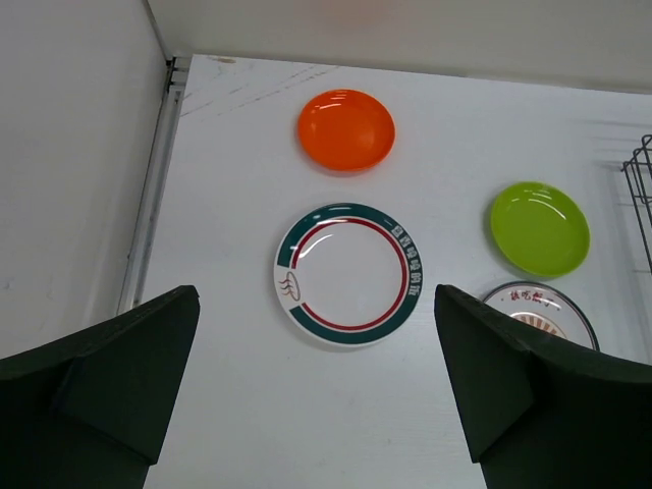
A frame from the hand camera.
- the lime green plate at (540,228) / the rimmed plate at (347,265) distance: 0.299 m.
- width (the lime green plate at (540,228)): 0.150 m.
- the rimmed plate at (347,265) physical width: 0.196 m.
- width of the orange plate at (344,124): 0.150 m.
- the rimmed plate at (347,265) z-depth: 0.550 m.
